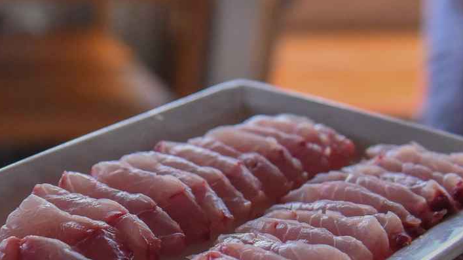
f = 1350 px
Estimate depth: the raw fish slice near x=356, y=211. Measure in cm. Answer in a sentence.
The raw fish slice near x=356, y=211 lies at roughly 55.2 centimeters from the camera.

